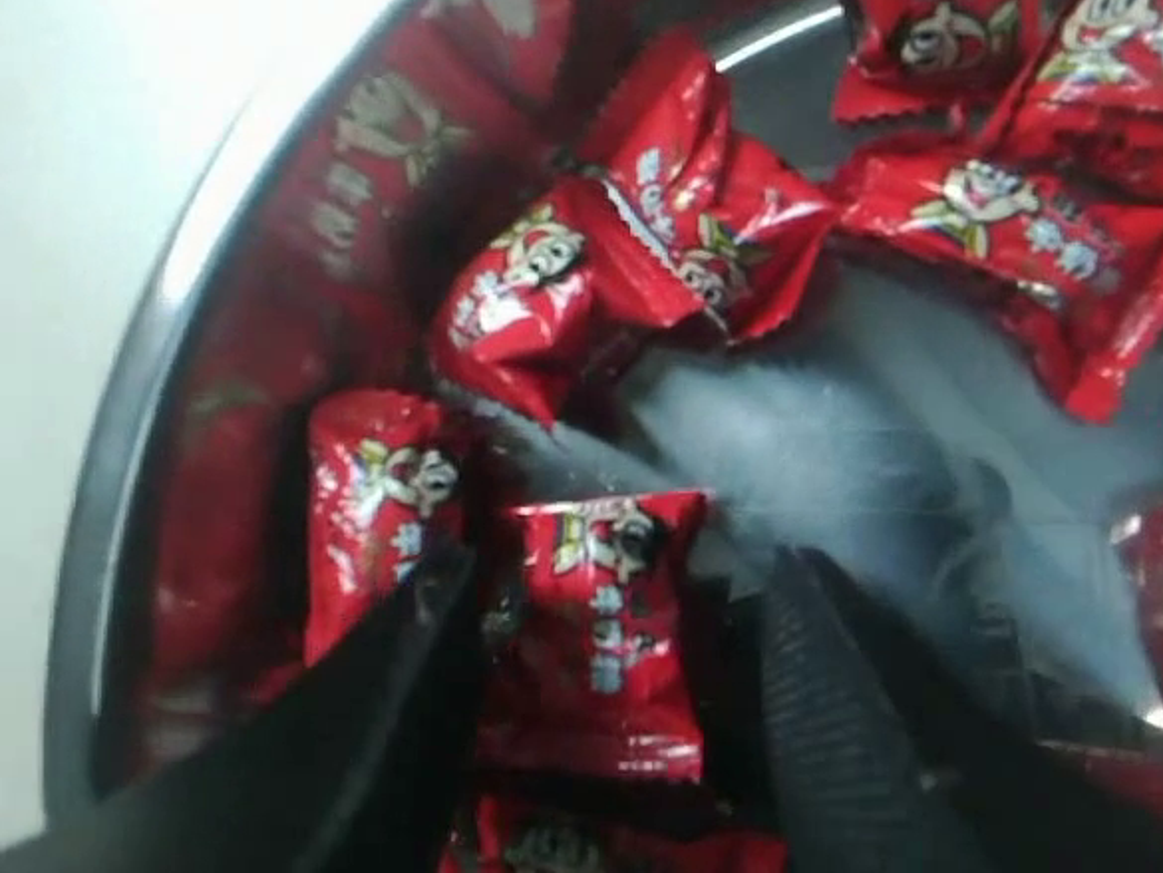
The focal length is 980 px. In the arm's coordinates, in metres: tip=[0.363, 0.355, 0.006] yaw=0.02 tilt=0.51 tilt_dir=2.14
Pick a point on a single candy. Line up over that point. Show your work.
Single candy: pixel (593, 661)
Spot straight below the gripper: (628, 614)
Error right in the image ≈ -0.004 m
Error up in the image ≈ -0.005 m
Image right, in the arm's axes = (cos(yaw), sin(yaw)) = (cos(0.02), sin(0.02)) = (1.000, 0.020)
Image up, in the arm's axes = (-sin(yaw), cos(yaw)) = (-0.020, 1.000)
Move = error right × image right + error up × image up = -0.004 × (1.000, 0.020) + (-0.005) × (-0.020, 1.000) = (-0.004, -0.005) m
Goal = tip + move = (0.363, 0.355) + (-0.004, -0.005) = (0.359, 0.350) m
Length of the move = √((-0.004)² + (-0.005)²) = 0.006 m
Already lined up (within 0.02 m)? 0.006 < 0.02, so yes
